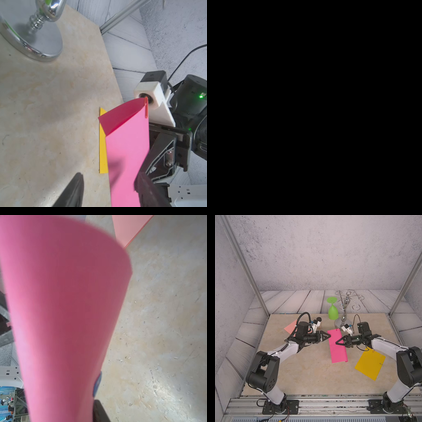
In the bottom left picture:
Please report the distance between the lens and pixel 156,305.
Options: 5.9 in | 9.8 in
9.8 in
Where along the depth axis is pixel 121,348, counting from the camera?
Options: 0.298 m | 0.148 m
0.298 m
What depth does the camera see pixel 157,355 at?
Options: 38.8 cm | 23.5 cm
23.5 cm
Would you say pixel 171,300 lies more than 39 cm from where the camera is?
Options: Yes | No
No
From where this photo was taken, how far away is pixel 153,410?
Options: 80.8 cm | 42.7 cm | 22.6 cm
22.6 cm
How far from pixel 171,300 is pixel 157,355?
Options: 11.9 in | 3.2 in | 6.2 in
3.2 in
